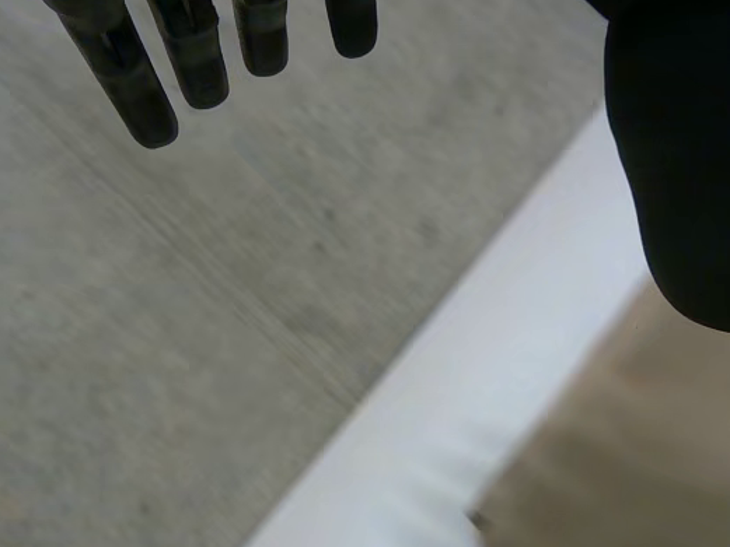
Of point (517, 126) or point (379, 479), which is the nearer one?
point (379, 479)

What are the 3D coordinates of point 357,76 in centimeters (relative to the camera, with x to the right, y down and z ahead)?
(-0.9, -23.9, 66.2)

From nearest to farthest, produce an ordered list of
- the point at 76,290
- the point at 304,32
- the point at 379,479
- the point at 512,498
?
the point at 512,498
the point at 379,479
the point at 76,290
the point at 304,32

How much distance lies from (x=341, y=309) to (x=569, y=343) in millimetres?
298

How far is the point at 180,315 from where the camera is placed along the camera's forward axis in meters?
0.558

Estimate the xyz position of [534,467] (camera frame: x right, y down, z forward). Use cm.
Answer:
(9.4, 10.8, 30.4)

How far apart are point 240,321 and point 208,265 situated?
67 mm

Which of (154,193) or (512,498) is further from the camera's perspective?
(154,193)

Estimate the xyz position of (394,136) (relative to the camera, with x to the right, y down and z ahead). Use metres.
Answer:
(0.036, -0.168, 0.669)

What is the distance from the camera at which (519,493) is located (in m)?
0.299

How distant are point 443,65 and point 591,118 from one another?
24.0 centimetres

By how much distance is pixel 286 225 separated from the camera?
608 millimetres

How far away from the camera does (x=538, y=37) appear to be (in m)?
0.768

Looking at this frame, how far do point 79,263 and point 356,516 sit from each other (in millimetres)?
352

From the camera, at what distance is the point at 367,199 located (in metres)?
0.645

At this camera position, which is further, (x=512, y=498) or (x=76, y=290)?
(x=76, y=290)

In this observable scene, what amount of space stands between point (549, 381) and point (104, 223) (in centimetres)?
44.0

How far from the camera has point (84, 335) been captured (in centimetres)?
52.6

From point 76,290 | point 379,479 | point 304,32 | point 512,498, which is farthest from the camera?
point 304,32

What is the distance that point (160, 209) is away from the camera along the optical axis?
0.565m

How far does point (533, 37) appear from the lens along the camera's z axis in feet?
2.508

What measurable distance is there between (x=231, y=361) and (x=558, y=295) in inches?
12.93

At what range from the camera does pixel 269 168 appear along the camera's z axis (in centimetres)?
61.0
